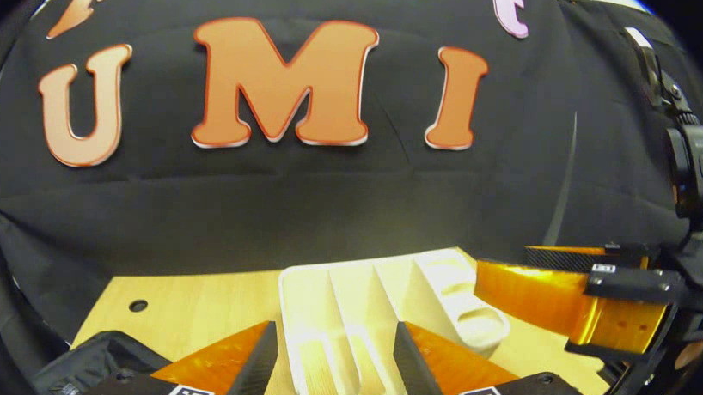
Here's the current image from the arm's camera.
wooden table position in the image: 193,310
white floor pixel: no white floor in view
